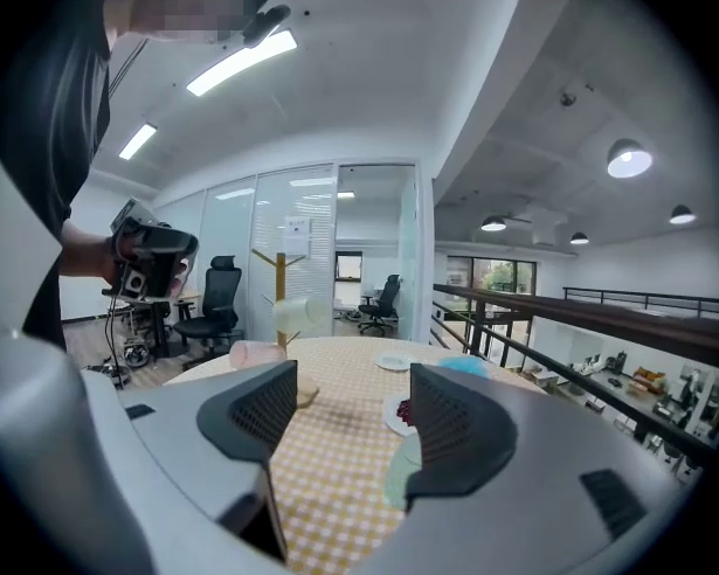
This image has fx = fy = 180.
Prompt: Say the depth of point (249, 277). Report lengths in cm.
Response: It's roughly 202.0 cm from the lens.

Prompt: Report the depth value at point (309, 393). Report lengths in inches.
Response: Somewhere near 14.7 in.

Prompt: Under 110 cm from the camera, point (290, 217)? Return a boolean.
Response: false

